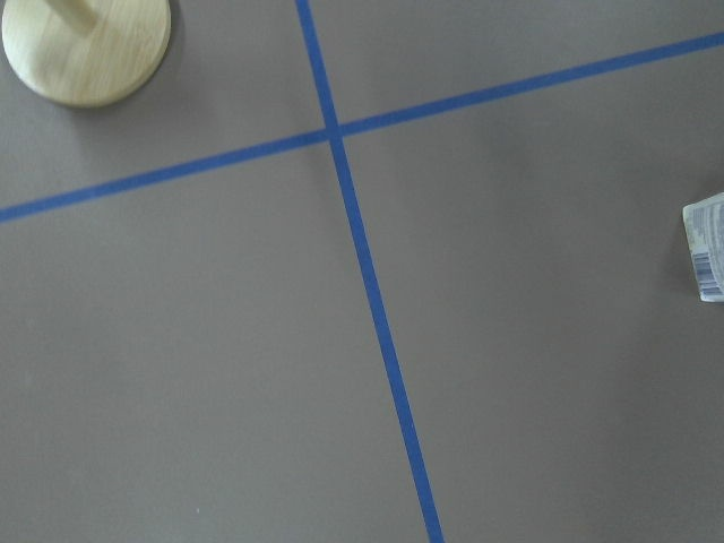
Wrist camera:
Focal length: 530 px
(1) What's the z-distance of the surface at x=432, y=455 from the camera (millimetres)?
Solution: The camera is 379 millimetres from the surface at x=432, y=455.
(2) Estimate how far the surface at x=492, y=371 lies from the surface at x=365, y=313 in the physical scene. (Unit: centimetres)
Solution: Close to 10.2 centimetres.
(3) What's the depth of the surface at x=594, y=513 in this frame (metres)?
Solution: I'd estimate 0.375 metres.
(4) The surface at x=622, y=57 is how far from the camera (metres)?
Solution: Around 0.405 metres.
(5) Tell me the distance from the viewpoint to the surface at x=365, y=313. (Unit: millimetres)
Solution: Maybe 389 millimetres.
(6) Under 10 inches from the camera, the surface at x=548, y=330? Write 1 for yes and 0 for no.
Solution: 0
